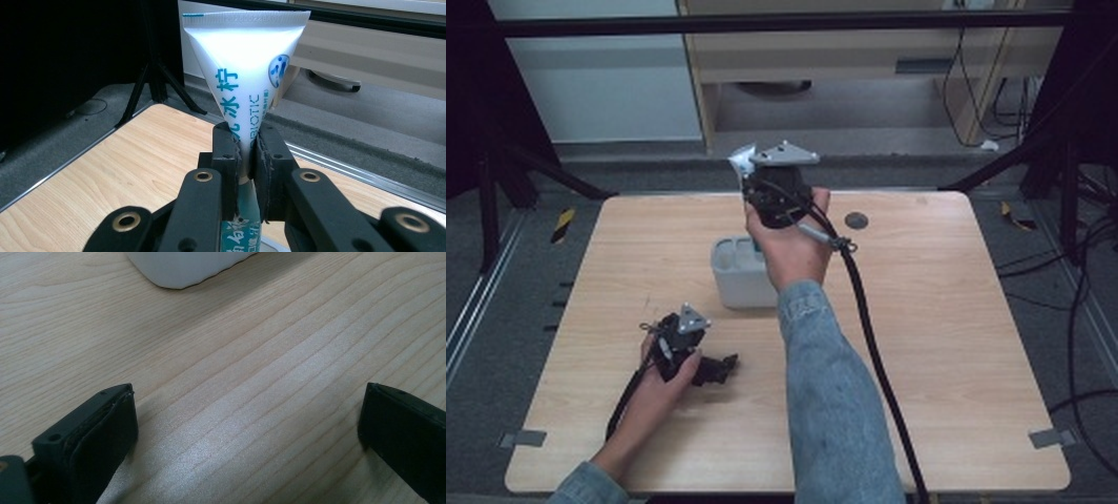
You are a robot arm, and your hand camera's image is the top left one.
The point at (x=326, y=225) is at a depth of 5.2 centimetres.
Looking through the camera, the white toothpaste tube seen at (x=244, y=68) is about 8.0 centimetres away.
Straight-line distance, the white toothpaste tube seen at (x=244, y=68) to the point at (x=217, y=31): 1.6 centimetres.
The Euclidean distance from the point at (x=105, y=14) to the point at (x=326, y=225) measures 157.8 centimetres.
